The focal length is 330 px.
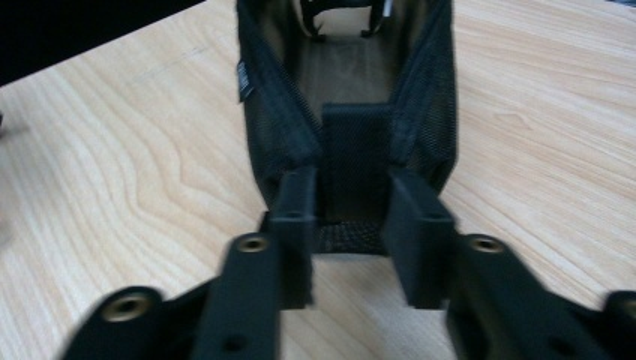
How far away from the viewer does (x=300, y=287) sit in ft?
0.254

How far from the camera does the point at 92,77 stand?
260mm

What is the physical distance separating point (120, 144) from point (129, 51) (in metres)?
0.123

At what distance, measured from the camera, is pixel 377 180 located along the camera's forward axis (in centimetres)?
9.2

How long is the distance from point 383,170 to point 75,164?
199mm

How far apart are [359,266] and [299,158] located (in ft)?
0.228

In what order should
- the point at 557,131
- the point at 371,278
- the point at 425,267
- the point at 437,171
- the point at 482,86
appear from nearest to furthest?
the point at 425,267, the point at 437,171, the point at 371,278, the point at 557,131, the point at 482,86

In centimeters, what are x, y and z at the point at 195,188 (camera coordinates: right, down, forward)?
(-6.7, 0.5, 18.0)

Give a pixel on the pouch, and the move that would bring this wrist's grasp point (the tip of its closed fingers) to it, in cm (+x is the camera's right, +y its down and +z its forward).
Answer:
(353,113), offset (0.1, -2.4, -2.7)

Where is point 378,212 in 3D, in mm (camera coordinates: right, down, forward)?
(18, 10, 96)

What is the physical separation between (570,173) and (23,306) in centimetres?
27.1

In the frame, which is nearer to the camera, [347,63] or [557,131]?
[557,131]

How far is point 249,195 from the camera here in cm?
17.4

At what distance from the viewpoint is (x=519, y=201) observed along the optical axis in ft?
0.526

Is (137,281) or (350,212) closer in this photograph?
(350,212)

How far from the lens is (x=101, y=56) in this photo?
0.924 ft

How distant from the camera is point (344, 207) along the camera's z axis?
0.313 ft

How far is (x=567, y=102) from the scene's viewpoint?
0.665 ft
